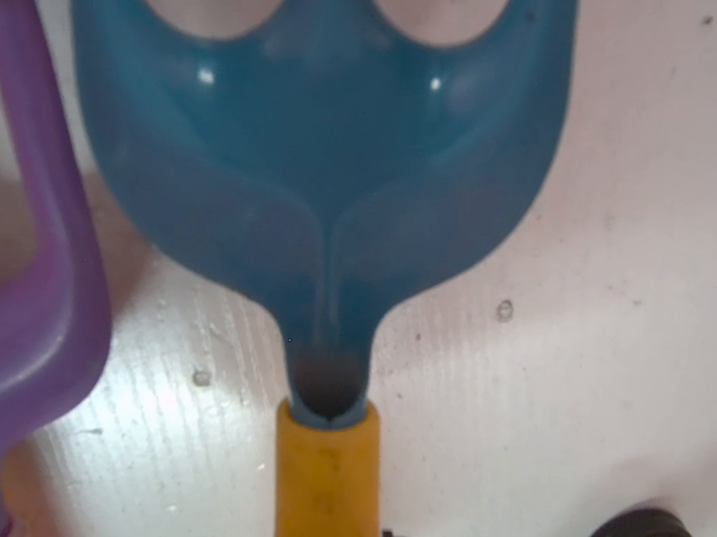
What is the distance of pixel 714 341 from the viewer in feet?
0.476

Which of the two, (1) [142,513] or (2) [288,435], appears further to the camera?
(1) [142,513]

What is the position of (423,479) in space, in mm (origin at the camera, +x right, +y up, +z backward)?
(19, -58, -137)

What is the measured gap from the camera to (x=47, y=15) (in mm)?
82

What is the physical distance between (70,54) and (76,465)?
3.37 inches

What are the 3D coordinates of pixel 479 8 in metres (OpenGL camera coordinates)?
(0.024, 0.049, -0.101)

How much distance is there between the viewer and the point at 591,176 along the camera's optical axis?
0.392 ft

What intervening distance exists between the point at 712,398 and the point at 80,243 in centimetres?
17.8

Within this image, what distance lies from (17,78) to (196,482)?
0.092m

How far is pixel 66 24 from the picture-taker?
82 mm

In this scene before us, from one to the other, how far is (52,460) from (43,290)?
2.13 inches

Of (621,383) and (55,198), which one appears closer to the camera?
(55,198)

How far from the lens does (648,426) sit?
0.149 metres

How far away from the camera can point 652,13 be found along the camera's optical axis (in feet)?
0.362

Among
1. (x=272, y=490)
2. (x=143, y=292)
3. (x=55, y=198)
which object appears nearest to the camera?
(x=55, y=198)

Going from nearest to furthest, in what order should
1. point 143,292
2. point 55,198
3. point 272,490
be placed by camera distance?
point 55,198, point 143,292, point 272,490

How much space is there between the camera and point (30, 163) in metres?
0.074

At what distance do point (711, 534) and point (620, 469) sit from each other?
0.057 m

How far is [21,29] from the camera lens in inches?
2.78

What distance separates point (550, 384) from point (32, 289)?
0.127m

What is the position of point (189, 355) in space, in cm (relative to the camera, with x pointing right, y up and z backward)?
(-4.0, -1.9, -10.9)

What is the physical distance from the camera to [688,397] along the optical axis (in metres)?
0.149

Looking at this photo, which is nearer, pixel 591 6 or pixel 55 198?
pixel 55 198
